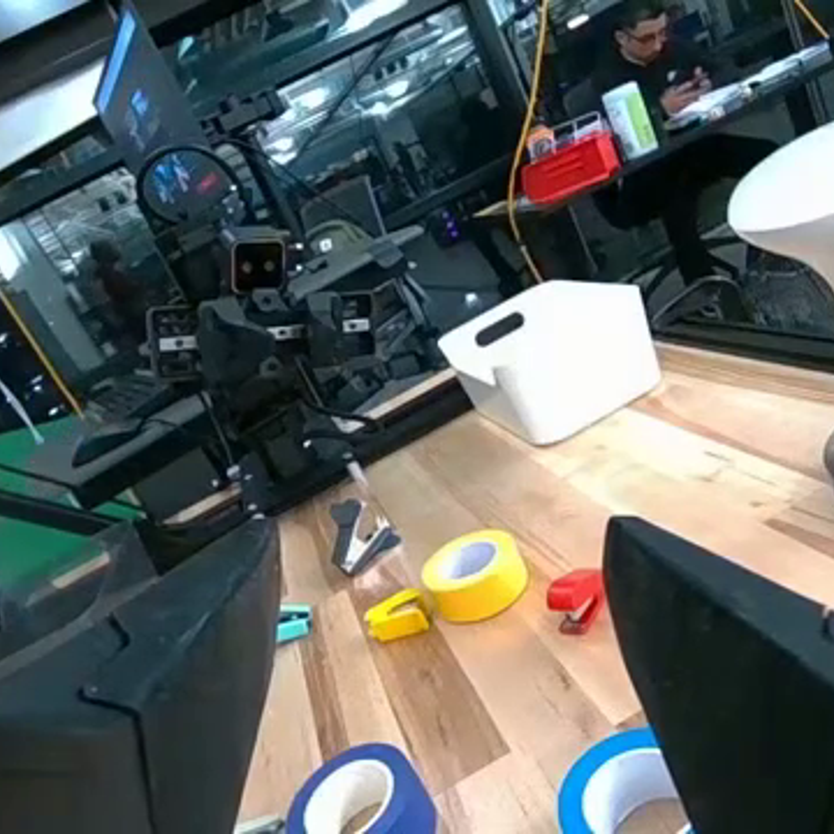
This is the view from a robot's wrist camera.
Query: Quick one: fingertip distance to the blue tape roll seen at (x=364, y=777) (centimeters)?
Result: Something like 26.3 centimetres.
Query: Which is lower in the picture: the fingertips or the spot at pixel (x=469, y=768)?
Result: The spot at pixel (x=469, y=768) is lower in the picture.
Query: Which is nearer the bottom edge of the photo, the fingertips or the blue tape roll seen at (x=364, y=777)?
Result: The blue tape roll seen at (x=364, y=777) is closer to the bottom edge than the fingertips.
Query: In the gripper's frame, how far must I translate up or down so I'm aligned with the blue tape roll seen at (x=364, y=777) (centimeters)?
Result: You'd move 21.0 centimetres down.
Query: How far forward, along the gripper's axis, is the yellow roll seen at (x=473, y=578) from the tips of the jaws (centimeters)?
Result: Approximately 27.9 centimetres.
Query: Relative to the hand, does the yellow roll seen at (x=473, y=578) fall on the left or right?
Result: Right, judging by the image.
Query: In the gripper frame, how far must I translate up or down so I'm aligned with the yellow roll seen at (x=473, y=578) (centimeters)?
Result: Jog 18.5 centimetres down.
